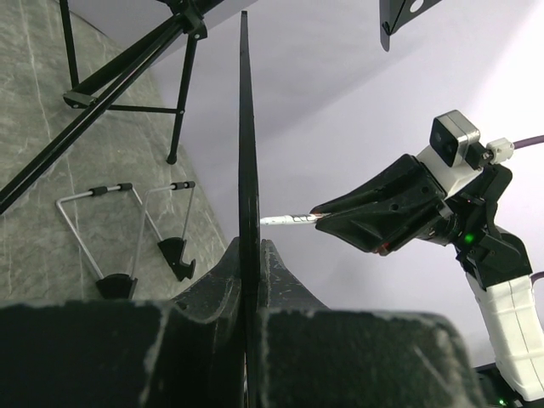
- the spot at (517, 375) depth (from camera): 432 millimetres
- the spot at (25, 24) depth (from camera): 456 millimetres
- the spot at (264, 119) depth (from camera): 791 millimetres
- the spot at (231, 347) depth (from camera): 66 millimetres
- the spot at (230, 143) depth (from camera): 809 millimetres
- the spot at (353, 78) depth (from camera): 752 millimetres
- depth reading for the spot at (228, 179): 815 millimetres
